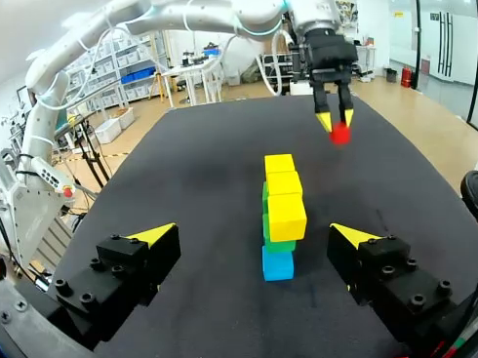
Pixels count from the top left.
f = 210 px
From the green cube @ column 272, row 247, in which camera directions and by how much does the yellow cube @ column 286, row 208 lie? Left/right, up/down, forward/back please. (Unit: centimetres) Use signs: + is right and up and forward.
+1.0, +4.6, -2.0
Is the yellow cube @ column 286, row 208 narrower than 7 centimetres or not? Answer yes or no.
yes
